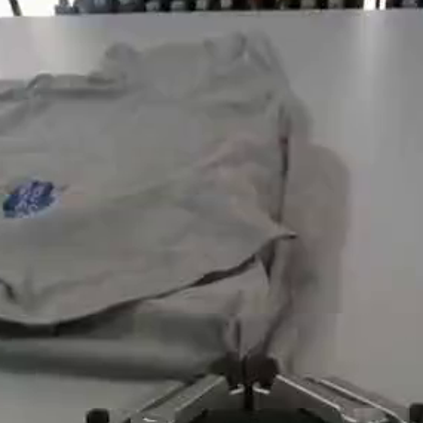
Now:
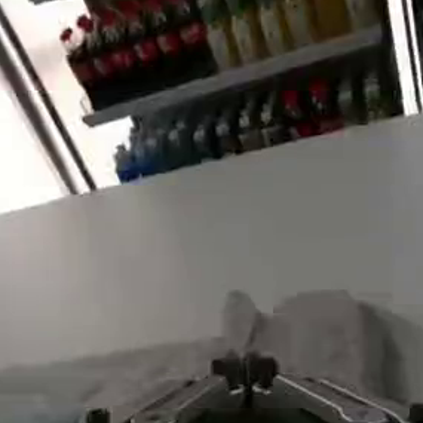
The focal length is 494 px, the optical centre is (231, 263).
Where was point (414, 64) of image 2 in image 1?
out of view
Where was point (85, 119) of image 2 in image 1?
out of view
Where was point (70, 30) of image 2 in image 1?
out of view
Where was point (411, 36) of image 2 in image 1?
out of view
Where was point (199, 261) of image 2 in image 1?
[142, 95]
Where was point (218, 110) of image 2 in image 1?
out of view
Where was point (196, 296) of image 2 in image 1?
[135, 122]
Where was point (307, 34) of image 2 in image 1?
out of view
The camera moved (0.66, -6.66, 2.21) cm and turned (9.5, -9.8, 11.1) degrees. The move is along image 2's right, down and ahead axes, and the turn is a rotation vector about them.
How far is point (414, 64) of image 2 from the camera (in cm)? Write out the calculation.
Same point in image 1: out of view, so can't triangulate
Depth ≈ 112.9 cm
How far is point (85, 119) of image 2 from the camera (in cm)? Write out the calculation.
Same point in image 1: out of view, so can't triangulate
Depth ≈ 151.6 cm
